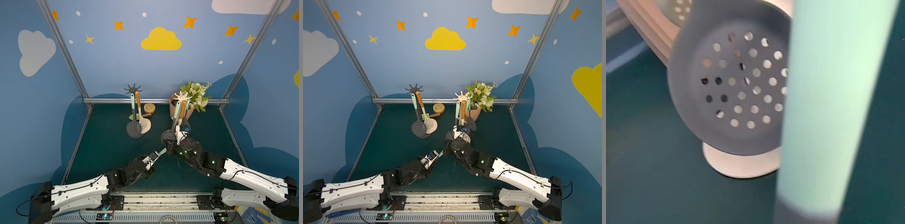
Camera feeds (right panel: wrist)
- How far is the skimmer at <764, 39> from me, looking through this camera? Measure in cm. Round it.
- It's roughly 22 cm from the lens.
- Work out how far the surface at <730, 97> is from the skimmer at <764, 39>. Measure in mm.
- 46 mm or so.
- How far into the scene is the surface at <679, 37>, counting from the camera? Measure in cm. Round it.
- 22 cm from the camera.
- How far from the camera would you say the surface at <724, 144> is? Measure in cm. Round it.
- Approximately 21 cm.
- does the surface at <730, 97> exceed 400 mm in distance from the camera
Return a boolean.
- False
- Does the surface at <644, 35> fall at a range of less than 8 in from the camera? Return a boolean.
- False
